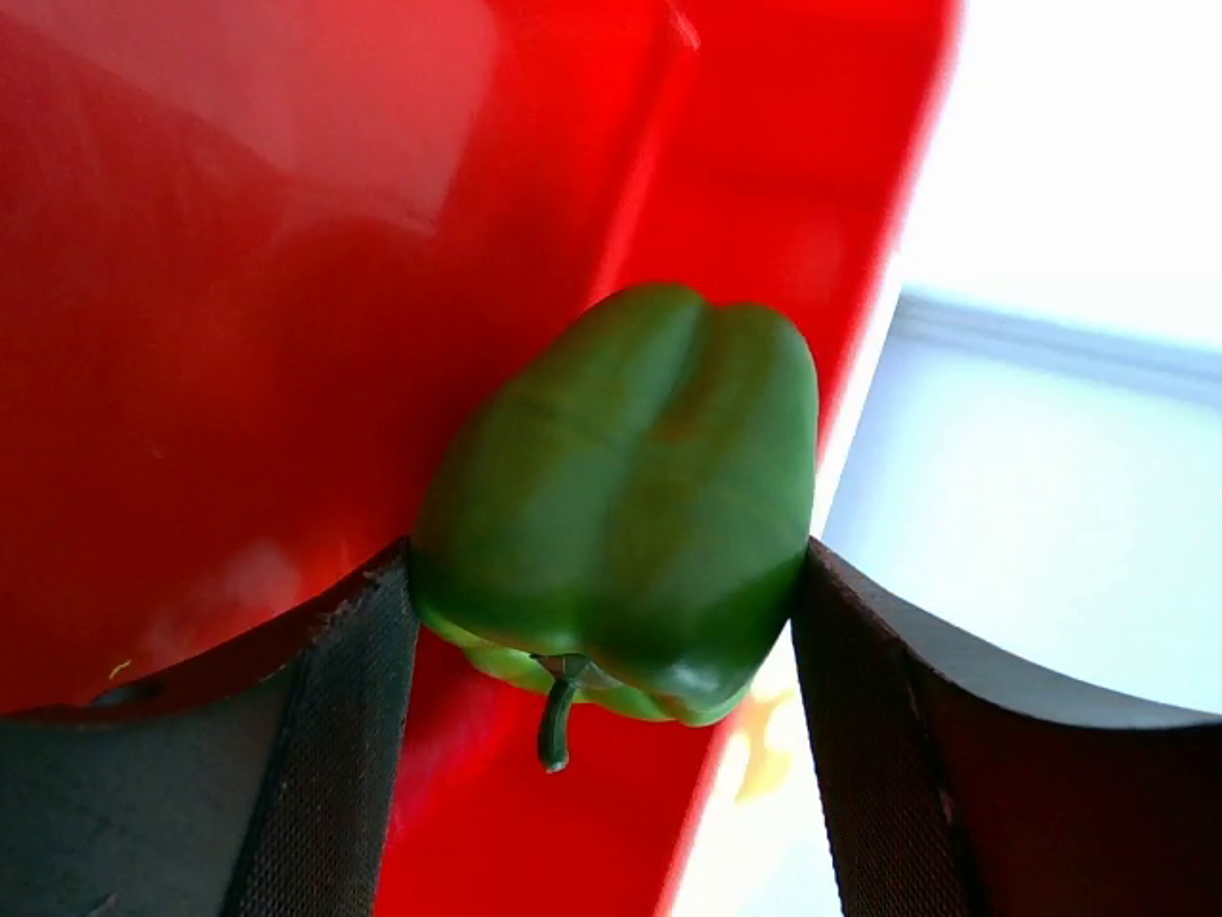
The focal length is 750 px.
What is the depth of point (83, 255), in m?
0.101
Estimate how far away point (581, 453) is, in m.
0.118
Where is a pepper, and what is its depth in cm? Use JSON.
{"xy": [608, 539], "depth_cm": 11.5}
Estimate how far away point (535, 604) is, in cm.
11.3
